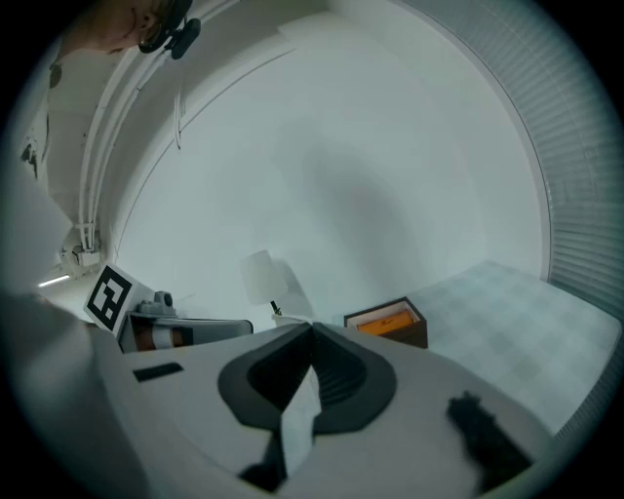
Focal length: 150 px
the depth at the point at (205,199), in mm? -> It's roughly 662 mm from the lens.
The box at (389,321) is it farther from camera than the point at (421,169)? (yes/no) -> no
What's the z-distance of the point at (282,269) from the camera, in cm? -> Maybe 62.1 cm.
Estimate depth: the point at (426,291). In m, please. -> The camera is 0.483 m from the point at (426,291).
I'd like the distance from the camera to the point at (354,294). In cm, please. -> Depth: 57.5 cm.
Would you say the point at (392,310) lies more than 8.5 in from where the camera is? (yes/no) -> yes
